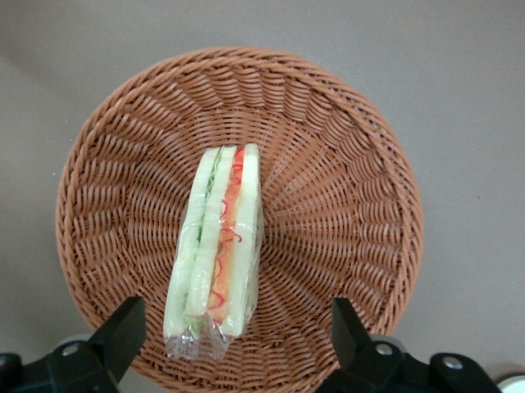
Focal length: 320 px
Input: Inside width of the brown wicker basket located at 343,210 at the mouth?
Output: about 26.7 centimeters
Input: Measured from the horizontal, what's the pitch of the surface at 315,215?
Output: about 3 degrees
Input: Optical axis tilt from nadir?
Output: about 8 degrees
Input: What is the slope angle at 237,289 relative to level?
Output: about 43 degrees
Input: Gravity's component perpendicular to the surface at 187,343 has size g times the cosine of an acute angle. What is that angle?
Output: about 15 degrees
